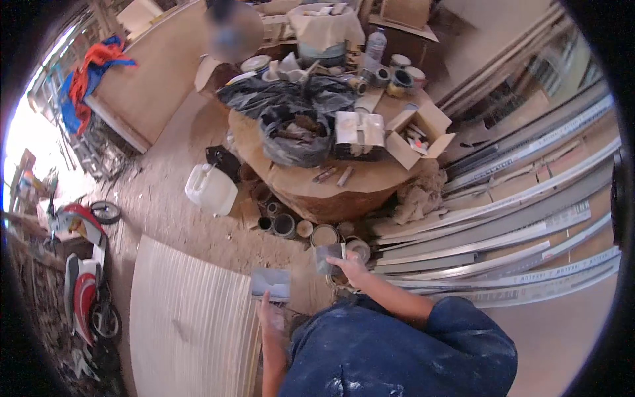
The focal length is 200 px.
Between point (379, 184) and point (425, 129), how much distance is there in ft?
1.079

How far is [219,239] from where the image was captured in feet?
4.868

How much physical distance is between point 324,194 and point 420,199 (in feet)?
1.759

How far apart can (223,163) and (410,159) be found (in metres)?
1.359

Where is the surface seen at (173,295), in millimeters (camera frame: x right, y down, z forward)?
(-617, 411, 637)

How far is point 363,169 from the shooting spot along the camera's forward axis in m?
0.820

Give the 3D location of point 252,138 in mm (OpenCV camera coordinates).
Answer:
(-298, -278, 868)

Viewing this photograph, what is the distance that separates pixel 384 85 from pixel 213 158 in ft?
4.589

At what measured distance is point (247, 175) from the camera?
1.547 metres

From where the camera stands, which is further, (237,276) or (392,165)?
(392,165)

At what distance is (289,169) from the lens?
810mm

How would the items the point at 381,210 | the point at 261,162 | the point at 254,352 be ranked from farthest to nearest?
1. the point at 381,210
2. the point at 261,162
3. the point at 254,352

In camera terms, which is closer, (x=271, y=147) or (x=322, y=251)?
(x=322, y=251)

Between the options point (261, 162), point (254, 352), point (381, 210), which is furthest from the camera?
point (381, 210)

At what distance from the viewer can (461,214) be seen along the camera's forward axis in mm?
768

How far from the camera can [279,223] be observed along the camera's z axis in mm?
1398

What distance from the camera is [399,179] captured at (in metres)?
0.848

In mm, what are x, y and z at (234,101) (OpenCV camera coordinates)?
(-364, -428, 765)

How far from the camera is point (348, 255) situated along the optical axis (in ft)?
1.815

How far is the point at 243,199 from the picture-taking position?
5.090 ft

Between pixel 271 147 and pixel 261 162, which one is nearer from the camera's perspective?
pixel 271 147

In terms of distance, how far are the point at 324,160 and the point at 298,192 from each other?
16.3cm

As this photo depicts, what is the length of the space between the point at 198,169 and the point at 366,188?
1172 mm
